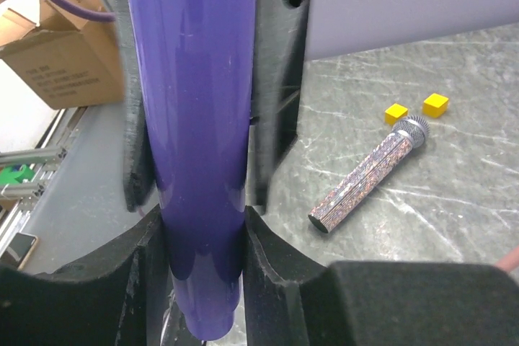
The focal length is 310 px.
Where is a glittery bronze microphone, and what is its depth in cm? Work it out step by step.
Location: (407, 136)
Opposite edges: (316, 226), (424, 118)
Apparent span = √((424 − 316)² + (226 − 118)²) = 153 px
Physical span ≈ 23.1 cm
Distance = focal length × physical span / apparent span = 310 × 23.1 / 153 = 46.8 cm
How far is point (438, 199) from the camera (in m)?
0.43
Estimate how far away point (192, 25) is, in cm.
7.3
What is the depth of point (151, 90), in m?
0.09
